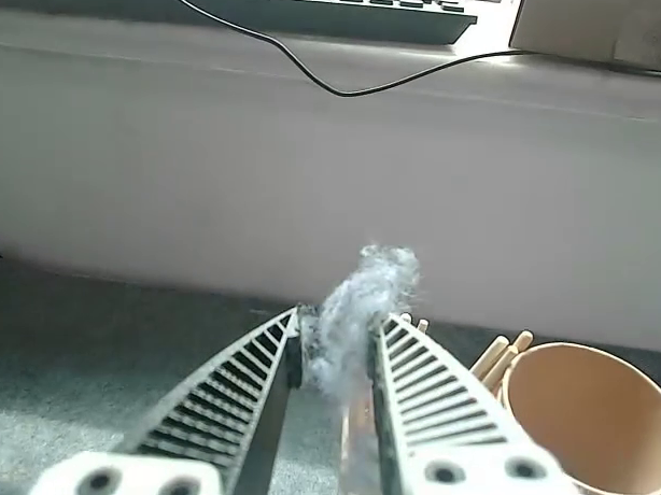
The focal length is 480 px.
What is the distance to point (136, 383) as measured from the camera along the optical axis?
0.438m

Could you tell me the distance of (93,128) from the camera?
430 millimetres

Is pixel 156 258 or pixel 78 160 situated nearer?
pixel 78 160

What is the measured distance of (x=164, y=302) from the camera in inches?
20.41

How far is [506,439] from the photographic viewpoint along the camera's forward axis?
8.4 centimetres

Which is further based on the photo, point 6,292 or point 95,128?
point 6,292

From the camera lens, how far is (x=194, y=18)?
0.327 metres

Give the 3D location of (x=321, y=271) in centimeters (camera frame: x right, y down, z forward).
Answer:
(-0.9, 2.5, 49.6)

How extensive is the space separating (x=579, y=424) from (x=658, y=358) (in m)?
0.302

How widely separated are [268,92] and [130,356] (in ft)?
0.909

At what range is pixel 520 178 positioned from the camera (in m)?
0.398

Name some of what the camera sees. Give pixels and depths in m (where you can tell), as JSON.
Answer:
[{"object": "keyboard", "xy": [331, 2], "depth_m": 0.314}, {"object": "dark cable", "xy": [308, 71]}, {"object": "cups", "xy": [585, 416], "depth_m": 0.251}, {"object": "pale tuft", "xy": [363, 299]}]

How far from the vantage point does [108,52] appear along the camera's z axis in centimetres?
36.2

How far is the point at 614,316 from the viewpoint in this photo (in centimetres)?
47.3

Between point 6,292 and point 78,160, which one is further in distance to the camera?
point 6,292

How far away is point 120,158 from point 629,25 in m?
0.411

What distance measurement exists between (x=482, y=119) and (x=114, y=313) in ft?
1.312

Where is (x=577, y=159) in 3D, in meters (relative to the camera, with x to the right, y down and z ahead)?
(0.193, -0.068, 0.380)
